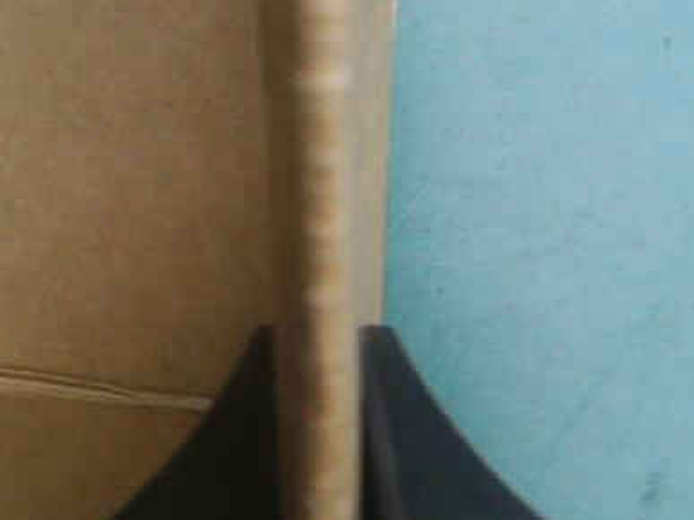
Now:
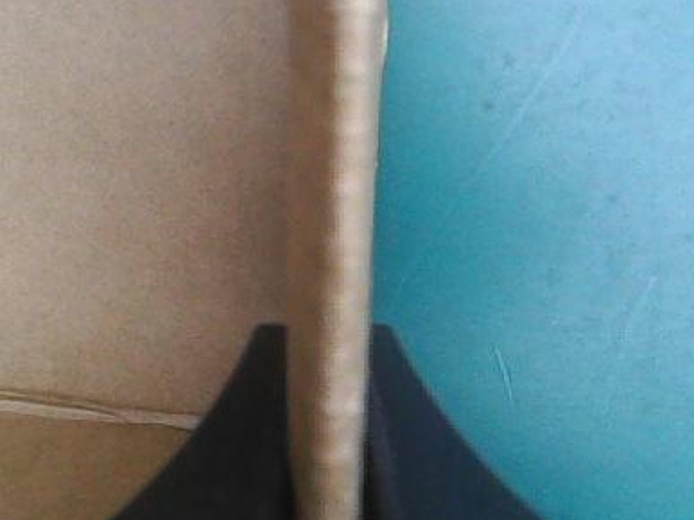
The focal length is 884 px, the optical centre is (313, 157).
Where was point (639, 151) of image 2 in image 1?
[460, 261]
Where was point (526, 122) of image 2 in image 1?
[396, 232]
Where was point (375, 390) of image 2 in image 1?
on the gripper
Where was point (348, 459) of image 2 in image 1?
moved
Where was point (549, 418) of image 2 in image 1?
hidden
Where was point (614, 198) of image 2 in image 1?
[442, 287]
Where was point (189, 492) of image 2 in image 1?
on the gripper
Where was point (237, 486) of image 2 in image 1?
on the gripper
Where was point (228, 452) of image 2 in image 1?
on the gripper
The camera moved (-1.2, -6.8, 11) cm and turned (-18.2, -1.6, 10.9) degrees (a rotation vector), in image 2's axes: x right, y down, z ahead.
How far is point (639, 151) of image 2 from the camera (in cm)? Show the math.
In image 1: (460, 261)
Lens distortion: small
With the camera's turn undone = (460, 261) rotated by (18.2, 1.6, -10.9) degrees = (479, -54)
Parallax in y = -54 - 151 = -205 px
Pixels from centre = -54 - 157 = -211 px
Depth = (focal length × move down - pixels from centre × move ahead) / parallax = (884 × (-6.8) - (-211) × 11) / (-205) = (-6011.2 - (-2321)) / (-205) = -3690.2 / (-205) = 18.0 cm
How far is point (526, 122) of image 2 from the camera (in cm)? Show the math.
In image 1: (396, 232)
Lens distortion: small
With the camera's turn undone = (396, 232) rotated by (18.2, 1.6, -10.9) degrees = (409, -72)
Parallax in y = -72 - 122 = -194 px
Pixels from centre = -72 - 157 = -229 px
Depth = (focal length × move down - pixels from centre × move ahead) / parallax = (884 × (-6.8) - (-229) × 11) / (-194) = (-6011.2 - (-2519)) / (-194) = -3492.2 / (-194) = 18.0 cm
